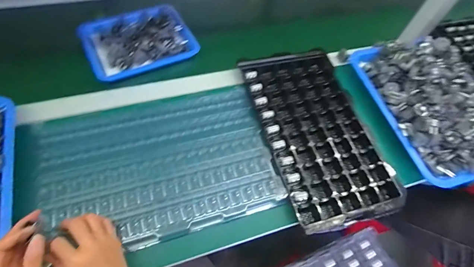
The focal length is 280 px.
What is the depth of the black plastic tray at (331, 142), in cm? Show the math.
Edge pixels: (287, 55), (357, 221)
True size ≈ 34.5 cm
Size in the image = √((357 − 287)² + (221 − 55)²) = 180 px
Depth = focal length × true size ÷ size in the image = 280 × 34.5 ÷ 180 = 53.7 cm
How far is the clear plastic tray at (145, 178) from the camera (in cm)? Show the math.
Edge pixels: (33, 199), (270, 153)
True size ≈ 40.4 cm
Size in the image = √((270 − 33)² + (199 − 153)²) = 241 px
Depth = focal length × true size ÷ size in the image = 280 × 40.4 ÷ 241 = 46.9 cm
